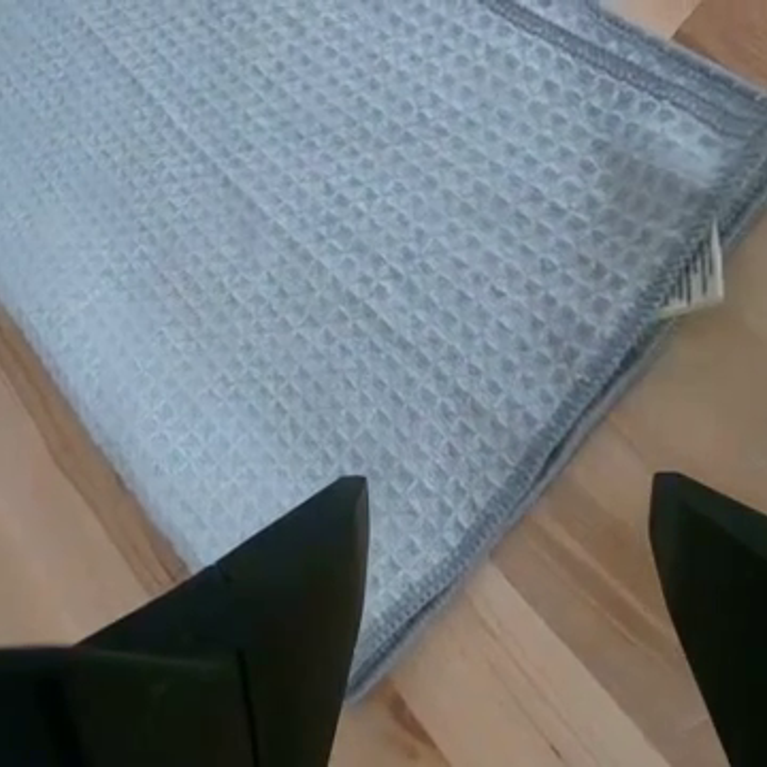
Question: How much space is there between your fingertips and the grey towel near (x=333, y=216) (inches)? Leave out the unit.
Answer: 5.4

